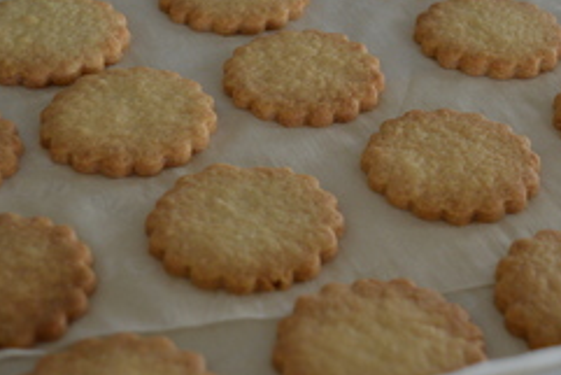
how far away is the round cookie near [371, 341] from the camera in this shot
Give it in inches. approximately 19 in
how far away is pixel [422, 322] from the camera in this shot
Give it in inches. approximately 19 in
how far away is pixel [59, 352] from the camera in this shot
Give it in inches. approximately 18 in
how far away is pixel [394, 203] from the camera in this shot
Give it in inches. approximately 21 in
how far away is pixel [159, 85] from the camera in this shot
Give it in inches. approximately 23 in
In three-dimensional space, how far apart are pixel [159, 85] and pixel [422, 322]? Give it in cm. approximately 14 cm
